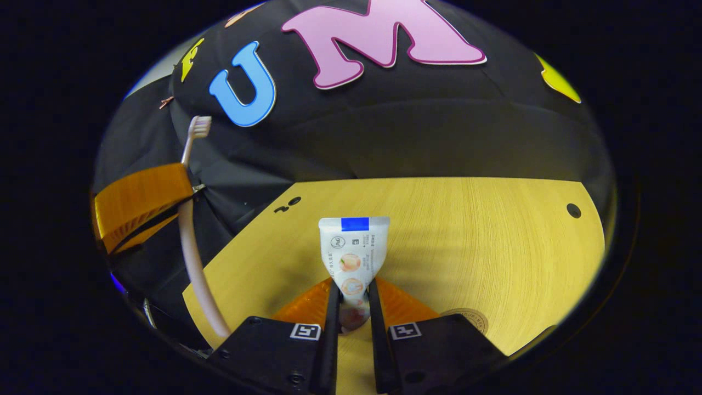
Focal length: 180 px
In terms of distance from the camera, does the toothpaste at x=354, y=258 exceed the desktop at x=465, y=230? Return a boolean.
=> False
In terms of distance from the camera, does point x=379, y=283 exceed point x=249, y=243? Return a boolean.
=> False
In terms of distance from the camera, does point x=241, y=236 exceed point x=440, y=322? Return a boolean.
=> True
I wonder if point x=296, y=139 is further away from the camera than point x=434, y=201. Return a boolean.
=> True
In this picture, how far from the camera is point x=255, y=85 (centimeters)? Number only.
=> 33
